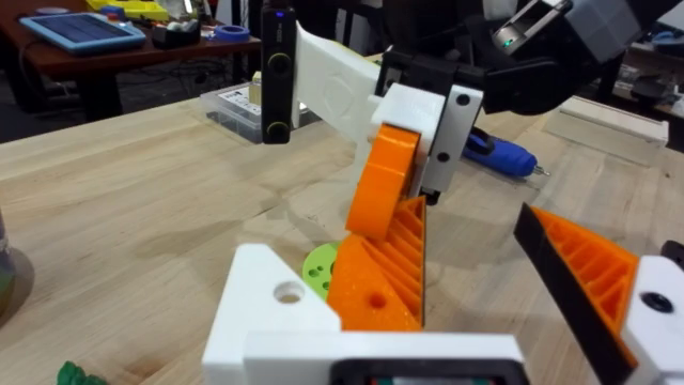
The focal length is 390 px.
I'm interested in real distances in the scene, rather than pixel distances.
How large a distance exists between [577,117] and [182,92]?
2.393 metres

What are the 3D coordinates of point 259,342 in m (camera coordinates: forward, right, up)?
(0.085, -0.017, -0.032)

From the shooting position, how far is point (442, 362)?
78 mm

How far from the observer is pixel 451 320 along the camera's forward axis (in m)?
0.351

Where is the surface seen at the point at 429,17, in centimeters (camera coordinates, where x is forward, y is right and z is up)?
(25.5, 5.9, 11.7)

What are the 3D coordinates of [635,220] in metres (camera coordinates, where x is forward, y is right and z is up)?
(0.534, 0.407, -0.033)

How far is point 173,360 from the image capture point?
0.938 ft

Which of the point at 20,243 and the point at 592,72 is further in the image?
the point at 20,243

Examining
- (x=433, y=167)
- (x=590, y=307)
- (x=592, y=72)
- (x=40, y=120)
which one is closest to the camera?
(x=590, y=307)

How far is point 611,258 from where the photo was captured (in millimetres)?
127

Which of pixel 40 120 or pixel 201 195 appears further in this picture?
pixel 40 120

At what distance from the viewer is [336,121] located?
11.67 inches

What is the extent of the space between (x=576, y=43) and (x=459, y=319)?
23.9cm

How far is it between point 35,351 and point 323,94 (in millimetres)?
278

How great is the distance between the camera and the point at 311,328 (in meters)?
0.093

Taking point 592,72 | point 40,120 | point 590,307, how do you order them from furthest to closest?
point 40,120 > point 592,72 > point 590,307

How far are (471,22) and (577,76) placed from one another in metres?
0.087

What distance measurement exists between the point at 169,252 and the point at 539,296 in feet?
1.199

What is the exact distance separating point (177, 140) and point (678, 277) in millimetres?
546

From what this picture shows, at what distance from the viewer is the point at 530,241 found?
162 millimetres

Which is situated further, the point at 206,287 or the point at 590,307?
the point at 206,287

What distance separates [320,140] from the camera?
599 millimetres

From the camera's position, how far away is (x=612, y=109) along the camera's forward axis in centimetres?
76.2
